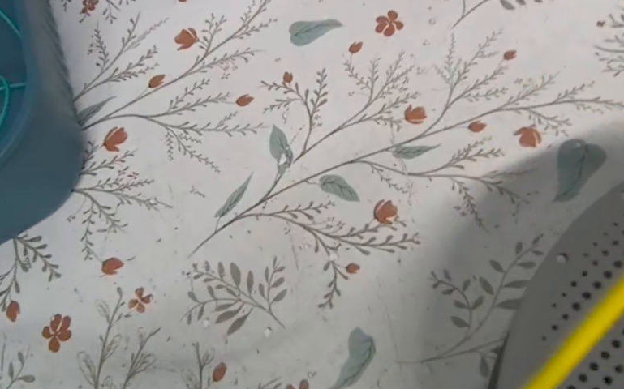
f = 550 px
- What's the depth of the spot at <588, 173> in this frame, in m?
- 0.253 metres
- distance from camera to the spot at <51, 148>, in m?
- 0.277 metres
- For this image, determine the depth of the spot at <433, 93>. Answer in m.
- 0.287 metres
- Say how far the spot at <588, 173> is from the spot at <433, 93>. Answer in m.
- 0.083 metres
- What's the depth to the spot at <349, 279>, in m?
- 0.257 metres
